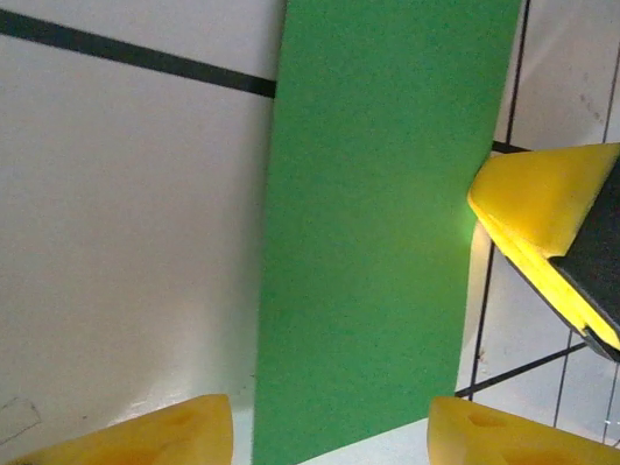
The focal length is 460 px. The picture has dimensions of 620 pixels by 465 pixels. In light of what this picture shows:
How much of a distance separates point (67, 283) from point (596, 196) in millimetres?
125

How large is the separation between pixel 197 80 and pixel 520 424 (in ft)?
0.29

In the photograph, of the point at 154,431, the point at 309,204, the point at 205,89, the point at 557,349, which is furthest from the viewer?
the point at 557,349

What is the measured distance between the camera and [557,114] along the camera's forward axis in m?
0.20

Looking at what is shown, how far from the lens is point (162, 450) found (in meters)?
0.07

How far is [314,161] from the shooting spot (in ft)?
0.39

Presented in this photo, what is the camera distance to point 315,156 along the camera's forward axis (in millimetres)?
120

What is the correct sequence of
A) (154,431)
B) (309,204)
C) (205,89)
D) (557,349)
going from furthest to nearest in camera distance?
(557,349), (309,204), (205,89), (154,431)

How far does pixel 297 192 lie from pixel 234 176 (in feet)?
0.06

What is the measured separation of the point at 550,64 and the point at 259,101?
14.7 centimetres

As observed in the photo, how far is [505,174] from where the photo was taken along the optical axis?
0.14 metres

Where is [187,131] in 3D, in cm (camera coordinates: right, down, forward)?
(-2.6, -2.1, 9.8)

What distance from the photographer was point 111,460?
71mm

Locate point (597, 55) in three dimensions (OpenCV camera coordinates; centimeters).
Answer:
(13.9, -8.6, 22.1)

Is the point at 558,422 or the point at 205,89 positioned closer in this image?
the point at 205,89

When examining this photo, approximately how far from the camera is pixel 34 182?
0.08 m

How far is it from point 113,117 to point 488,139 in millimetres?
131

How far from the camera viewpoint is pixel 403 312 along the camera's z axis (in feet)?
0.50

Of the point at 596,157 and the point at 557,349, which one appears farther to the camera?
the point at 557,349

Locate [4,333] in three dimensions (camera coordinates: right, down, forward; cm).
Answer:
(-5.4, 1.8, 8.2)

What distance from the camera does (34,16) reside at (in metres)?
0.08

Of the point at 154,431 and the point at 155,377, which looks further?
the point at 155,377

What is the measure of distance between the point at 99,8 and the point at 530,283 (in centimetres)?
17.3
